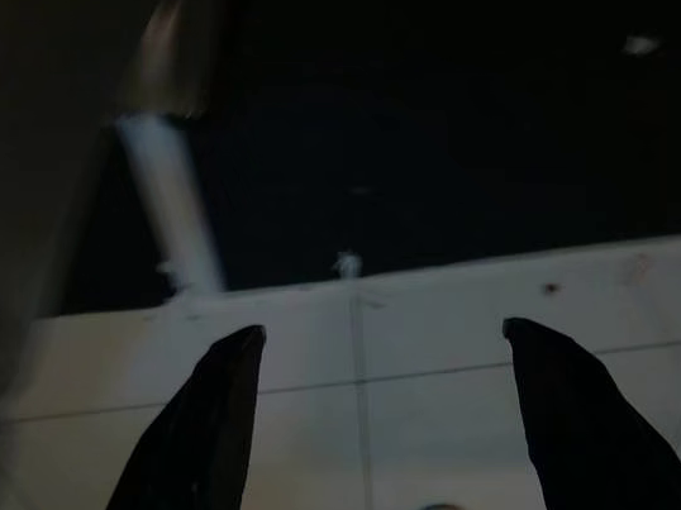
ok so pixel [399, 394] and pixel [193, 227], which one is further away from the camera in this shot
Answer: pixel [399, 394]
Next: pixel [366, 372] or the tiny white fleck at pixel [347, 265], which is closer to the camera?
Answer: the tiny white fleck at pixel [347, 265]
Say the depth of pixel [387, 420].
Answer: 796 millimeters
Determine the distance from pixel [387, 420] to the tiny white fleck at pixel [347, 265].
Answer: 305 millimeters
